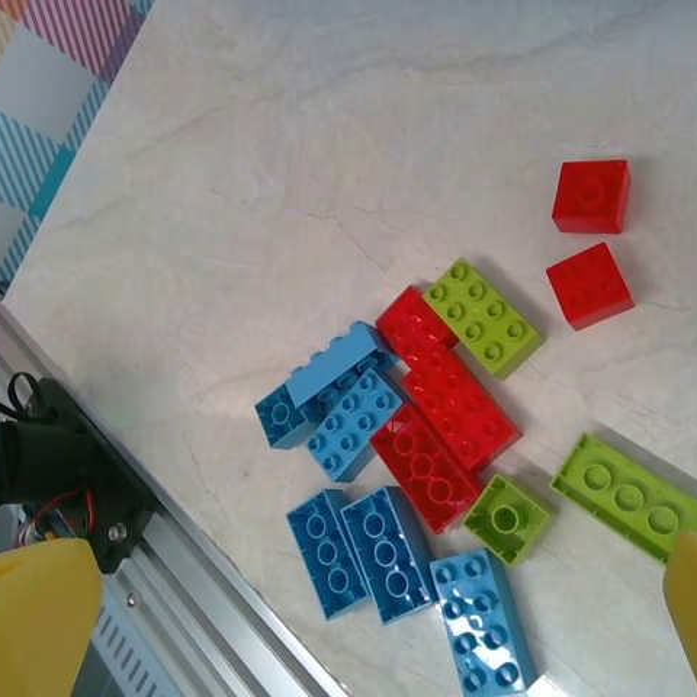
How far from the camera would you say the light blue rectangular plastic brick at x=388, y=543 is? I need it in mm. 299 mm.
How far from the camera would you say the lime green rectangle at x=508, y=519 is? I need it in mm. 280 mm.
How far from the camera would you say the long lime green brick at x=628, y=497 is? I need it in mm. 259 mm.
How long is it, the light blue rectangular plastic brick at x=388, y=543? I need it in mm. 63 mm.
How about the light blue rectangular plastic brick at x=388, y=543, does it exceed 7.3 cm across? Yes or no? No.
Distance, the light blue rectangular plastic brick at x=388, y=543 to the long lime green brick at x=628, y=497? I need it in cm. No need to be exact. 12 cm.
